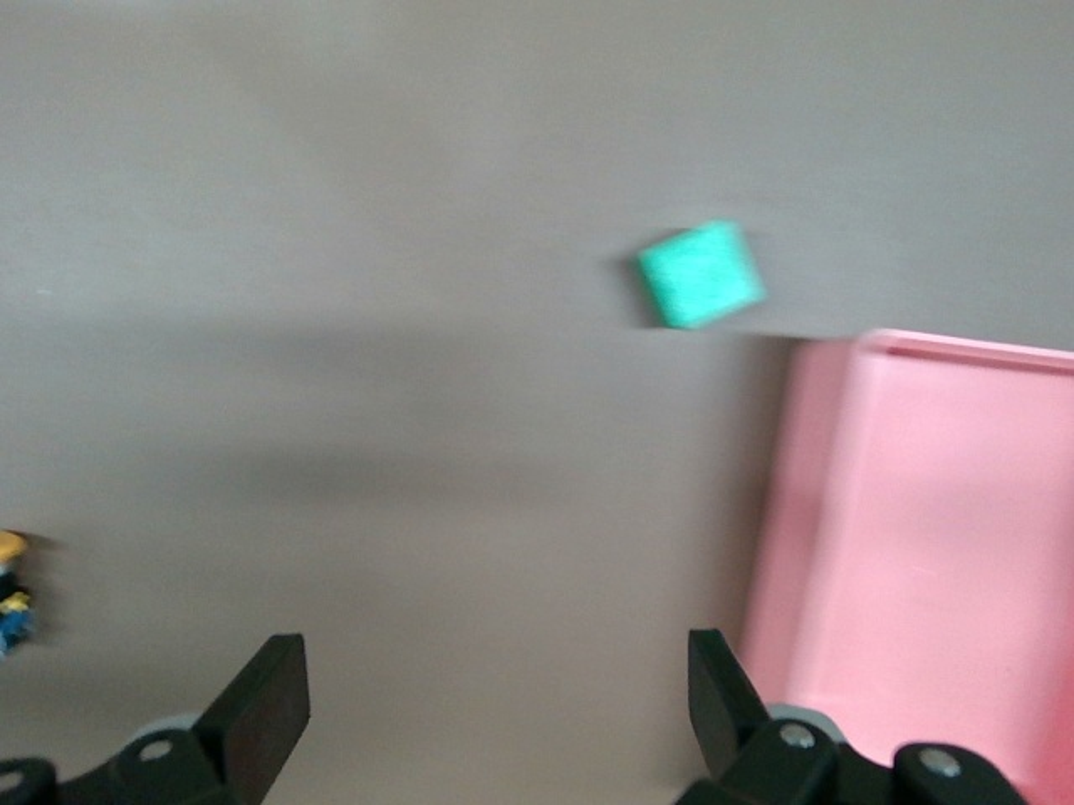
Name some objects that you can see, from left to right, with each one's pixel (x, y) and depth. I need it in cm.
teal cube: [698, 277]; 37.3 cm
pink plastic bin: [915, 571]; 45.1 cm

